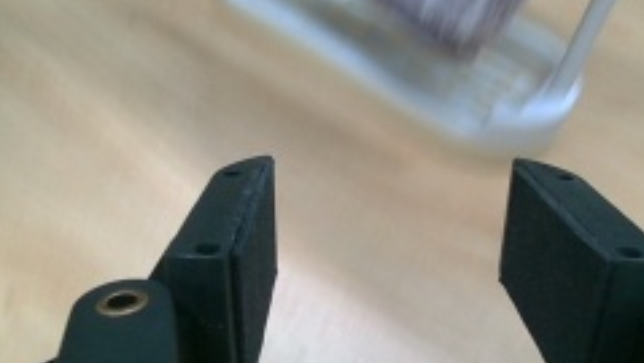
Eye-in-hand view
(1) Determine whether point (427, 280) is positioned at a distance of less than 4.4in from the camera. (yes/no)
Solution: No.
(2) How far into the scene is point (588, 135), counting from the camera in inches?
Solution: 9.7in.
(3) What is the depth value of point (224, 240) in inches?
Solution: 3.0in.
(4) I need to know which of point (130, 9) and point (52, 82) is farther from the camera.
Solution: Point (130, 9).
(5) Need depth of point (103, 14) from the camera. (in inches)
Solution: 10.2in.
